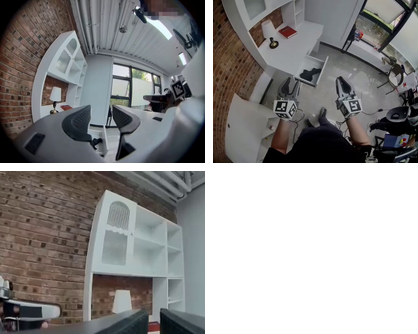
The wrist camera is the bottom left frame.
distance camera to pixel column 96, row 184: 131.5 cm
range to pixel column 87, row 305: 80.5 cm
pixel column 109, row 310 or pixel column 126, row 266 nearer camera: pixel column 126, row 266
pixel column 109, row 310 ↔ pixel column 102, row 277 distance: 32.9 cm
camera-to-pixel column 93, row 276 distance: 112.4 cm
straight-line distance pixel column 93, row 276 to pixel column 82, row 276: 10.5 cm
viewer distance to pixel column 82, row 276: 109.1 cm
